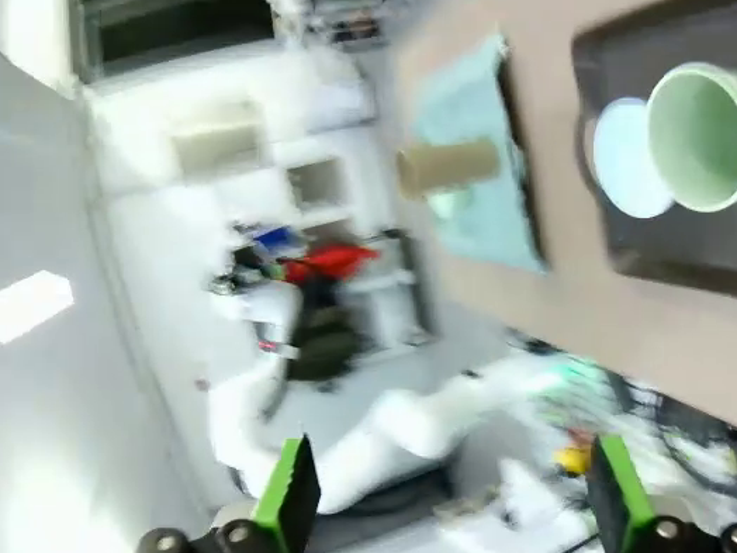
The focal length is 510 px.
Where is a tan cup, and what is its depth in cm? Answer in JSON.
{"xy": [428, 168], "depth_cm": 73.5}
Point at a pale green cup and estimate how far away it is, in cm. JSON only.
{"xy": [734, 134], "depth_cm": 31.5}
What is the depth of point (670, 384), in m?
0.59
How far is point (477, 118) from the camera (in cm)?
80.3
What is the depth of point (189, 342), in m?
3.90
